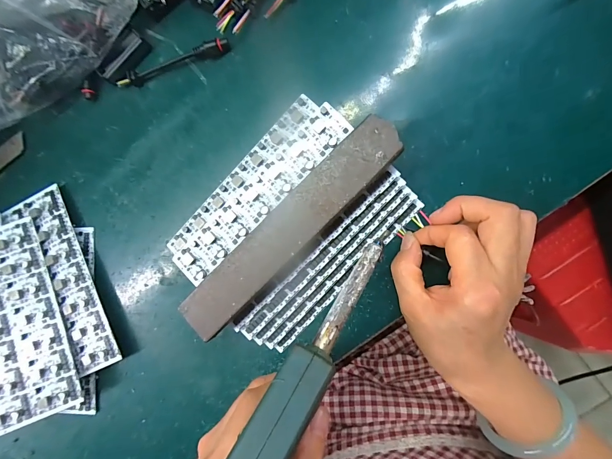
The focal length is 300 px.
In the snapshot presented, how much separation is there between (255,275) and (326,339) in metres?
0.069

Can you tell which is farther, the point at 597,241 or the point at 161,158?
the point at 597,241

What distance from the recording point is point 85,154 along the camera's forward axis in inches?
11.32

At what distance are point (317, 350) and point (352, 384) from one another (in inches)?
6.94

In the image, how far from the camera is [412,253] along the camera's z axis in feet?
0.739

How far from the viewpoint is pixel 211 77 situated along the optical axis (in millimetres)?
273

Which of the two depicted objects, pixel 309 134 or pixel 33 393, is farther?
pixel 33 393

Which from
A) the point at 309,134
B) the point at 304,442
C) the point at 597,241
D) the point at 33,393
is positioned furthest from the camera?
the point at 597,241

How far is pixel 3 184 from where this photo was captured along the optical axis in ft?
0.985

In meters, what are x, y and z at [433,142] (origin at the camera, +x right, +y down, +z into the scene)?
(0.106, -0.072, 0.248)

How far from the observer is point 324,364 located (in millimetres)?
165

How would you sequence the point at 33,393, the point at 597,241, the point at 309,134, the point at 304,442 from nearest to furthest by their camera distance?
the point at 304,442 → the point at 309,134 → the point at 33,393 → the point at 597,241

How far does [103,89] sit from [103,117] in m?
0.027

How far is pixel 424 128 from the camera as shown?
249 millimetres

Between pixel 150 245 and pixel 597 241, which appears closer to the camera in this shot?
pixel 150 245

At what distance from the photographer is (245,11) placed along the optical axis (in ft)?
0.854

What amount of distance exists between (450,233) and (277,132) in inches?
6.13

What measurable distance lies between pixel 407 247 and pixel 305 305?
96 mm

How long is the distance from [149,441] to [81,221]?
8.58 inches

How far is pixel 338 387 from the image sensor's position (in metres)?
0.321

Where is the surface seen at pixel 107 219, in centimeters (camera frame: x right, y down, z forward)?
(-18.8, -1.0, 28.4)

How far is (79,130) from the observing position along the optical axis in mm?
290

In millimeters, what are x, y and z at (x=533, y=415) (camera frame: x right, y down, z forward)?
(171, 140, 225)
